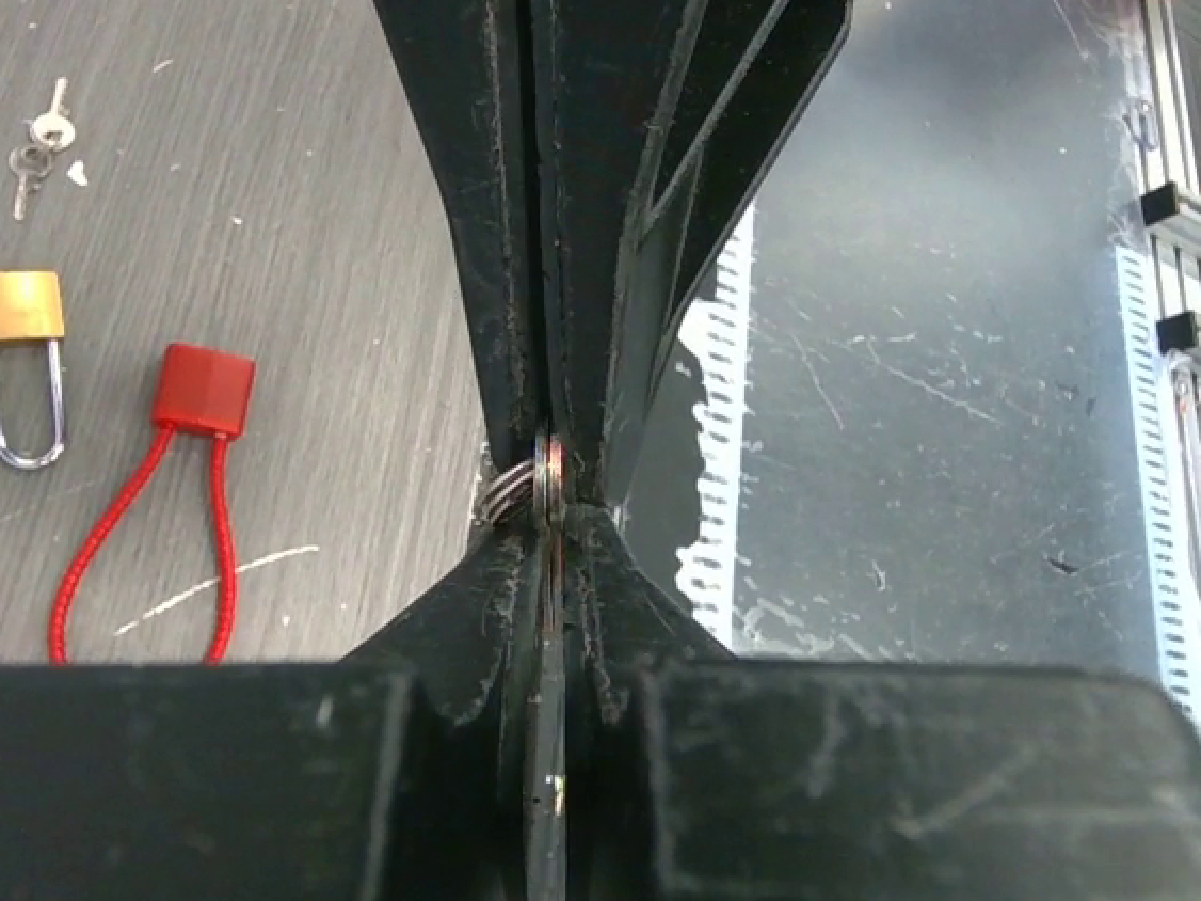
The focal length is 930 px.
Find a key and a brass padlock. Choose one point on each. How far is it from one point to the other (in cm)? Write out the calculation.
Key: at (52, 133), depth ≈ 36.7 cm
Brass padlock: at (15, 295), depth ≈ 33.3 cm
Offset in the image plane ≈ 6.9 cm
Depth offset = 36.7 - 33.3 = 3.4 cm
Distance = √(offset in the image plane² + depth offset²) = √(6.9² + 3.4²) = 7.7 cm
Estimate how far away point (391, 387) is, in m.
0.405
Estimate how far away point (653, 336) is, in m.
0.124
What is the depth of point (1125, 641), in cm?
57.3
